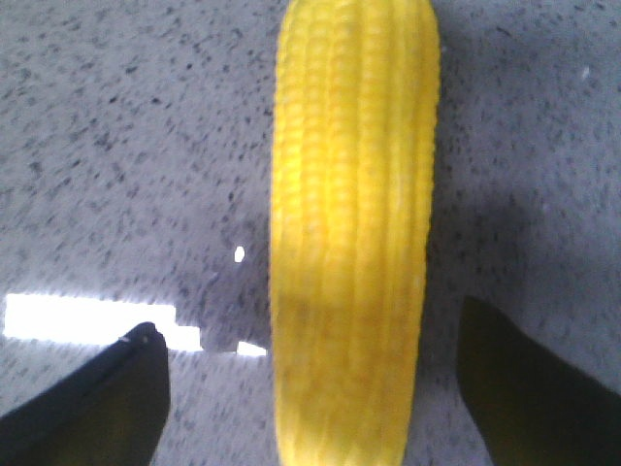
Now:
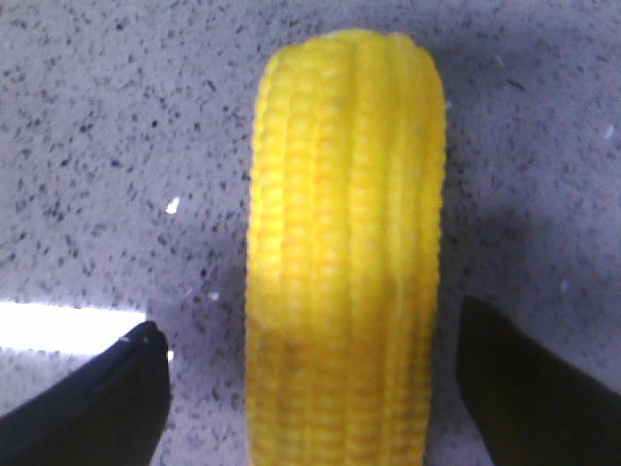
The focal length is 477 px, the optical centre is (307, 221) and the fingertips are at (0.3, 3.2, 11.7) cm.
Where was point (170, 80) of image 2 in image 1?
[203, 28]
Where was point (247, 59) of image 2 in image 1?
[270, 10]
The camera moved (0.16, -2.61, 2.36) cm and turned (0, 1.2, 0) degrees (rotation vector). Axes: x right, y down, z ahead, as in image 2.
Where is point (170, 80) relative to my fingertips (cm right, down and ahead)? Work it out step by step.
Match in image 1: (203, 28)
Lens distortion: small
With the camera's turn undone = (203, 28) rotated by (0, -1.2, 0) degrees = (192, 27)
Disparity in y = 27 - 80 = -53 px
Pixels from centre = 27 - 221 = -194 px
Depth = (focal length × move down - pixels from centre × move ahead) / disparity = (477 × (-2.61) - (-194) × 2.36) / (-53) = (-1244.97 - (-457.84)) / (-53) = -787.13 / (-53) = 14.9 cm
Right of the camera = (x - centre x) × depth / focal length = (170 - 307) × 14.9 / 477 = -4.3 cm
Down from the camera = (y - centre y) × depth / focal length = (80 - 221) × 14.9 / 477 = -4.4 cm
From the fingertips = (right, down, depth) - fingertips = (-4.3, -4.4, 14.9) - (0.3, 3.2, 11.7) = (-4.6, -7.6, 3.2) cm
Between the fingers? no
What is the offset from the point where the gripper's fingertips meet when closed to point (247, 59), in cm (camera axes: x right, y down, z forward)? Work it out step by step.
Match in image 1: (270, 10)
Lens distortion: small
With the camera's turn undone = (270, 10) rotated by (0, -1.2, 0) degrees = (260, 10)
Disparity in y = 10 - 59 = -49 px
Pixels from centre = 10 - 221 = -211 px
Depth = (focal length × move down - pixels from centre × move ahead) / disparity = (477 × (-2.61) - (-211) × 2.36) / (-49) = (-1244.97 - (-497.96)) / (-49) = -747.01 / (-49) = 15.2 cm
Right of the camera = (x - centre x) × depth / focal length = (247 - 307) × 15.2 / 477 = -1.9 cm
Down from the camera = (y - centre y) × depth / focal length = (59 - 221) × 15.2 / 477 = -5.2 cm
From the fingertips = (right, down, depth) - fingertips = (-1.9, -5.2, 15.2) - (0.3, 3.2, 11.7) = (-2.2, -8.4, 3.5) cm
Between the fingers? no
